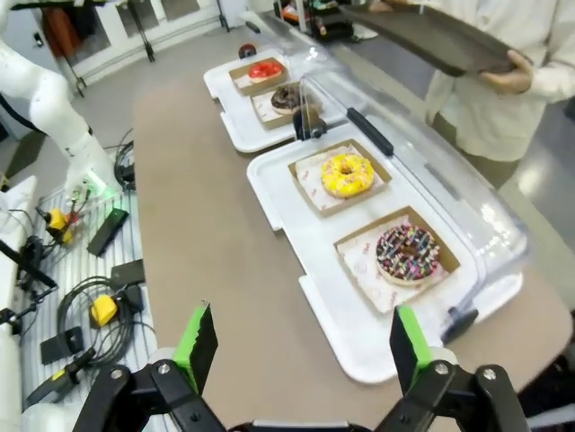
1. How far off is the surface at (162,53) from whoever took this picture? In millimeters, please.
3436 mm
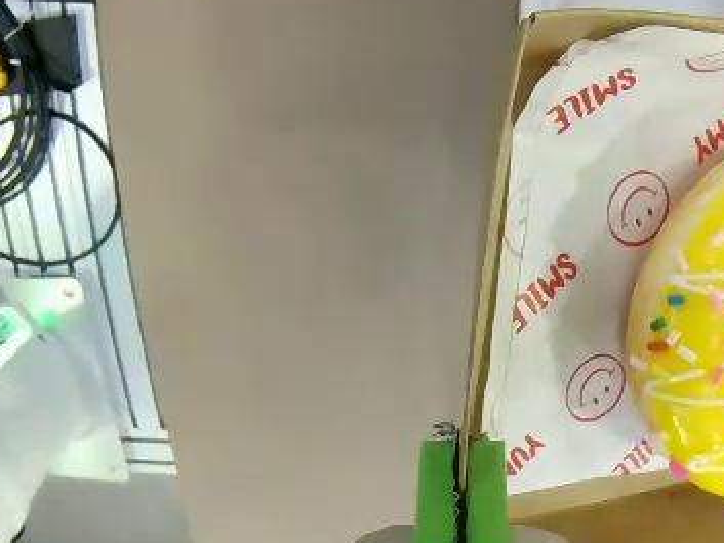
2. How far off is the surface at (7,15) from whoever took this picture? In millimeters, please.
523 mm
